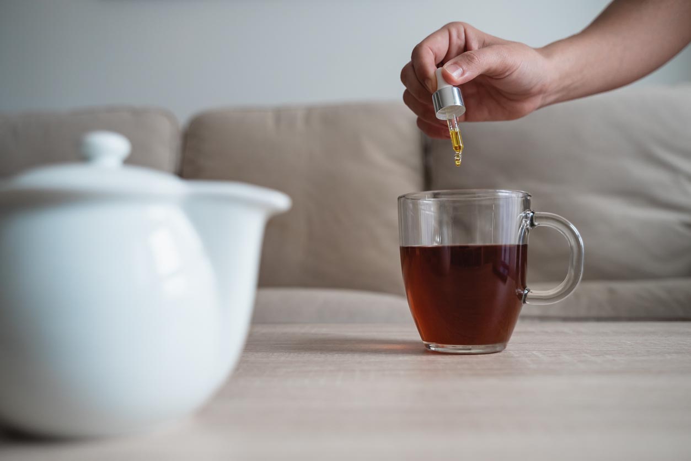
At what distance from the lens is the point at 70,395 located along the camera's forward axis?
0.24 meters

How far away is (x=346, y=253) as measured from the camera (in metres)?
1.64

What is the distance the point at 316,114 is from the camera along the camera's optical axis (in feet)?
5.95

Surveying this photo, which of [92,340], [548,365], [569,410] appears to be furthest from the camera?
[548,365]

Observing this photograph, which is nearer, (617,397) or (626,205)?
(617,397)

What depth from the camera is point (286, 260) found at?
1665 mm

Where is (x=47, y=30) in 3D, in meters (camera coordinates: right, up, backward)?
(-1.18, 0.79, -2.27)

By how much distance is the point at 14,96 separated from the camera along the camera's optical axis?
2.28 meters

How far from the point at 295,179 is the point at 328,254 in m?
0.26

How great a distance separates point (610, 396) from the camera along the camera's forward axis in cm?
32

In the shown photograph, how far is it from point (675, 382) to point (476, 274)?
0.16 m

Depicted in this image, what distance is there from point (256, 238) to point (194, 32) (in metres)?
2.13

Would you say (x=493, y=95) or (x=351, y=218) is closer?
(x=493, y=95)

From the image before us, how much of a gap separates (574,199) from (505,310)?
1199 millimetres

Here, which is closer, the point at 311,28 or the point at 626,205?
the point at 626,205

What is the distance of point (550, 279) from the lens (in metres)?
1.55

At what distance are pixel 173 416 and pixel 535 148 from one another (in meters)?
1.53

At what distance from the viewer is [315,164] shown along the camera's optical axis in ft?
5.71

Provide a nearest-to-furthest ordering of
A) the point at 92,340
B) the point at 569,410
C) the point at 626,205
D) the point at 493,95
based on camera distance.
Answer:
the point at 92,340 < the point at 569,410 < the point at 493,95 < the point at 626,205

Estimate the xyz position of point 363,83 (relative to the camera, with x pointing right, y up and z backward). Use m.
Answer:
(0.07, 0.56, -2.16)

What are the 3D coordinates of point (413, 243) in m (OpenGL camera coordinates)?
(0.06, -0.01, -0.50)

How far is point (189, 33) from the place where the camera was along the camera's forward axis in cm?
221

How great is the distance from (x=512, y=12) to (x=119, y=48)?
1.50 meters
